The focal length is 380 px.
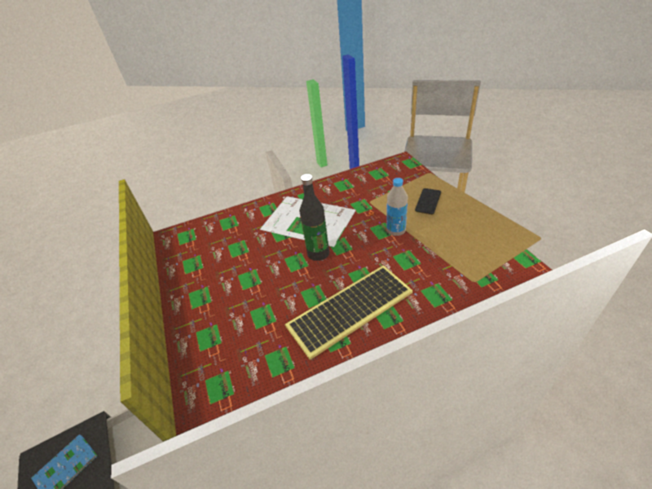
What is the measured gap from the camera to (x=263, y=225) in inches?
55.29

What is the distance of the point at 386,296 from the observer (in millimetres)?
1090

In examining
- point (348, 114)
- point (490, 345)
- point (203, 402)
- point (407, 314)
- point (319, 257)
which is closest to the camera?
point (490, 345)

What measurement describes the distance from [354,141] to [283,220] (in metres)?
1.479

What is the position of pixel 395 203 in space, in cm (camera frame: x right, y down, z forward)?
(22.2, -13.1, 119.9)

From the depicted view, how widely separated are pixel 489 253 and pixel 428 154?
148.5 cm

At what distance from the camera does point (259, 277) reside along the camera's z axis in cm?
121.4

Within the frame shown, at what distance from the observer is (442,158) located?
8.101 ft

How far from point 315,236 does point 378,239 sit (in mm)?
243

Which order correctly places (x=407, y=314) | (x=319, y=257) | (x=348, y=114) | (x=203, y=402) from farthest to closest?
1. (x=348, y=114)
2. (x=319, y=257)
3. (x=407, y=314)
4. (x=203, y=402)

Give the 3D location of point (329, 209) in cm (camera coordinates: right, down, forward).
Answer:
(1.4, -13.2, 143.3)

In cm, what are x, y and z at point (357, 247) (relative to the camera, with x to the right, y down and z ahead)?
(10.6, 1.0, 127.1)

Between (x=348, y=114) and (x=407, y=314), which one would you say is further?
(x=348, y=114)

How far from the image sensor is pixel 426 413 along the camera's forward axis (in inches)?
38.27

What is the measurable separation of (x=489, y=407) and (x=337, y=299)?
0.589 m

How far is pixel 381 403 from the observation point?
32.05 inches

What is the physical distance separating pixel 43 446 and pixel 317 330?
1203 millimetres

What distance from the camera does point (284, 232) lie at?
1362mm

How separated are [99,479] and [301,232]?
1096 mm

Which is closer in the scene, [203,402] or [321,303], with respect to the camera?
[203,402]

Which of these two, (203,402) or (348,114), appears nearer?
(203,402)

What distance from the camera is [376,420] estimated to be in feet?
2.827

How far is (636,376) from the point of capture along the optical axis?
1.782 metres
